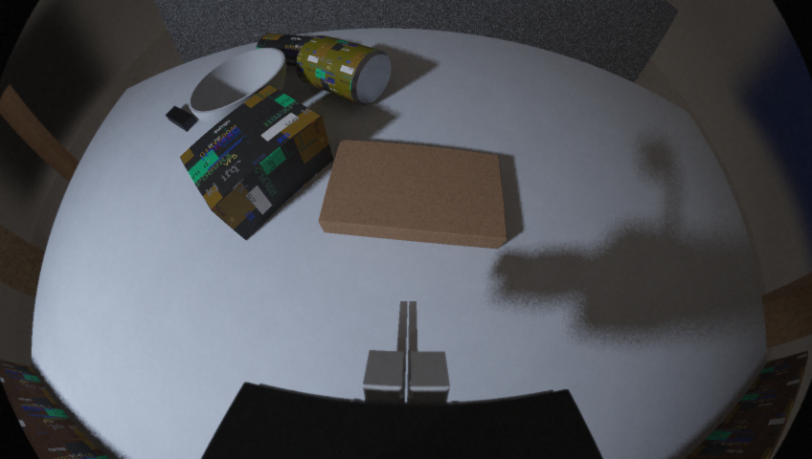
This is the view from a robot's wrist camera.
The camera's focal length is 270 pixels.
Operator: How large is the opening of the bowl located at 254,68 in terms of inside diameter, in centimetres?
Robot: About 13.6 centimetres
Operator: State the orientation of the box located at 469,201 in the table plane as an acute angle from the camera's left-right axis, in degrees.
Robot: About 5 degrees
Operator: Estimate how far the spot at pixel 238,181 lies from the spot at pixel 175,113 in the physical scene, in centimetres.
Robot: About 31.1 centimetres
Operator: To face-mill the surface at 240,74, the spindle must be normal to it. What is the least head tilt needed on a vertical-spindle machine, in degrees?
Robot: About 65 degrees
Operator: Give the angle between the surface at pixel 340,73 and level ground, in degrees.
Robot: About 59 degrees
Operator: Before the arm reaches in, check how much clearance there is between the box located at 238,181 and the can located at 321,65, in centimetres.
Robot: About 5.8 centimetres
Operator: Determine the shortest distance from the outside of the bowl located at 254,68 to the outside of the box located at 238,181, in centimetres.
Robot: About 0.8 centimetres
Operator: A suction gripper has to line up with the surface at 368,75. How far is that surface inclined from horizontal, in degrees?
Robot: About 90 degrees
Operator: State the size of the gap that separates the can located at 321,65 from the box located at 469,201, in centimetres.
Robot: About 6.5 centimetres
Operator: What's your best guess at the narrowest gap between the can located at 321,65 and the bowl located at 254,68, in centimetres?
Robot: About 1.3 centimetres
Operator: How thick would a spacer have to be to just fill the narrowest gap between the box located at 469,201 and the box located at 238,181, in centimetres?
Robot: About 1.0 centimetres
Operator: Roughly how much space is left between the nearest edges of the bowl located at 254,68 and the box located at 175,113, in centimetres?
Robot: About 4.4 centimetres
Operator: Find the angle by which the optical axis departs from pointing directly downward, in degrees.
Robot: About 24 degrees
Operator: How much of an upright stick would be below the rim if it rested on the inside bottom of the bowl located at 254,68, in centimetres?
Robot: About 6.1 centimetres
